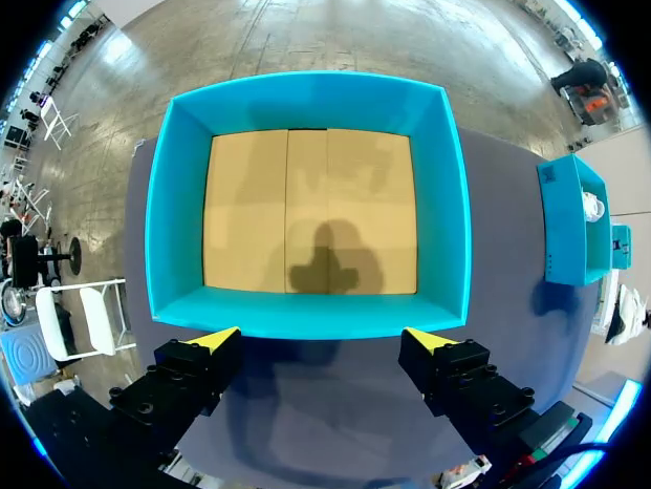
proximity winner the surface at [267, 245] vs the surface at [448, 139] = surface at [448, 139]
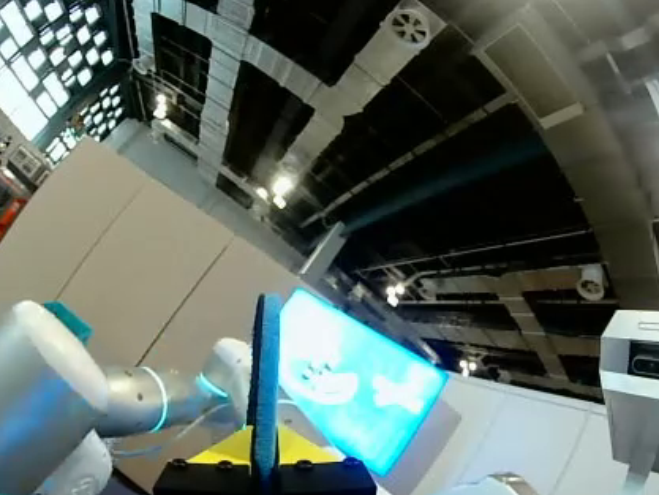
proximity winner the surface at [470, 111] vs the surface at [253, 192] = surface at [470, 111]
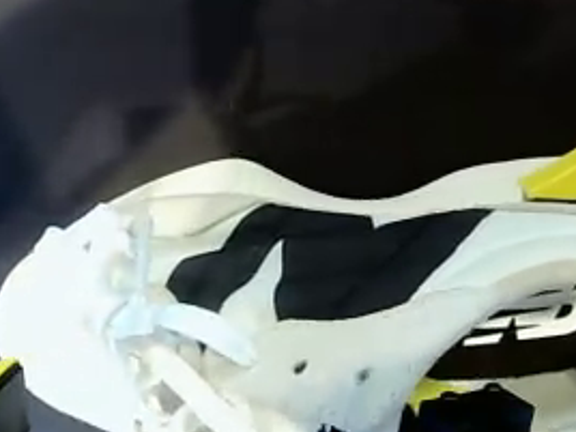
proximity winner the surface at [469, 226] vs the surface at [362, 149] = surface at [469, 226]
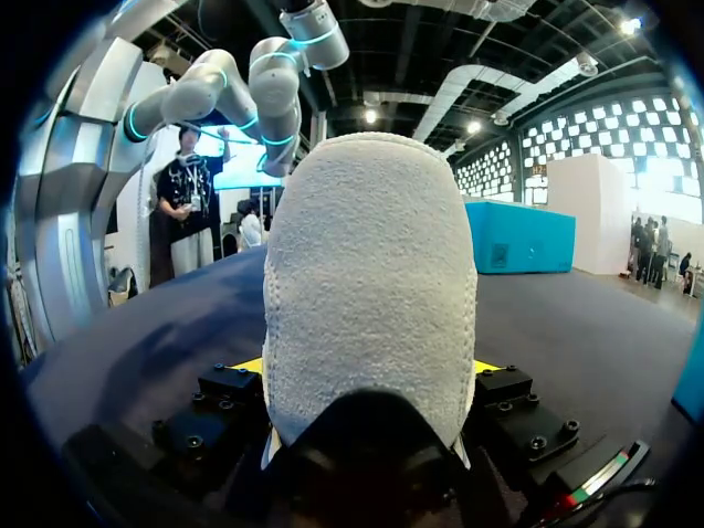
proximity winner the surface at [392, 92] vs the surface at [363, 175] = surface at [363, 175]
